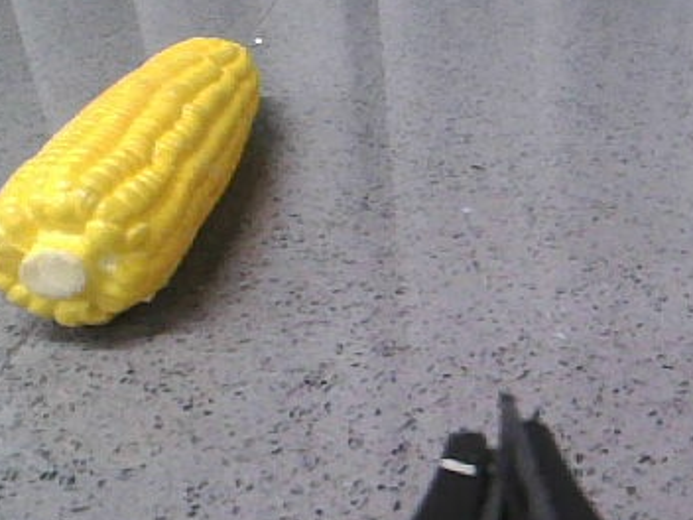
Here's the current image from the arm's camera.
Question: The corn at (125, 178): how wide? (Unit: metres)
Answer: approx. 0.052m

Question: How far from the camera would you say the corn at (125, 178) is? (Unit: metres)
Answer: approx. 0.264m

